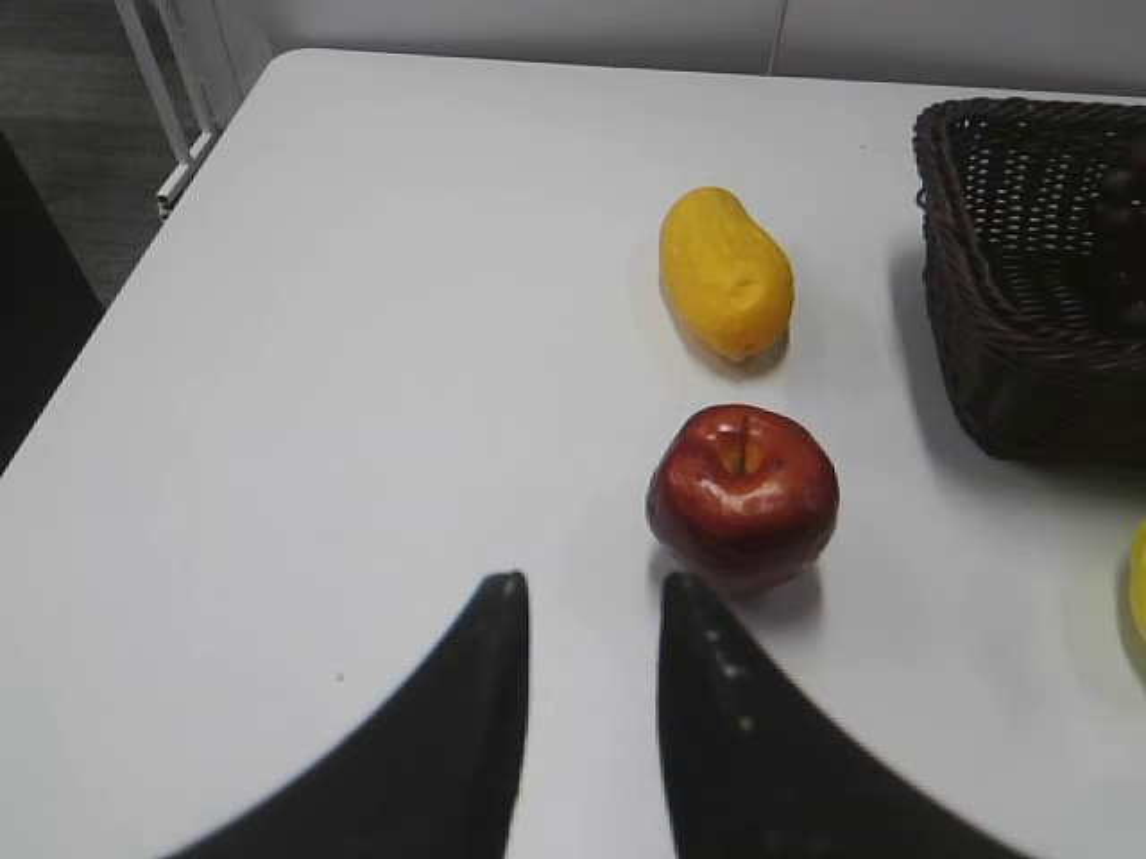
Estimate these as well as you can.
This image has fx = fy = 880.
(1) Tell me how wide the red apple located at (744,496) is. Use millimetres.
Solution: Approximately 68 mm
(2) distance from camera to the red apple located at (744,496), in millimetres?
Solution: Approximately 319 mm
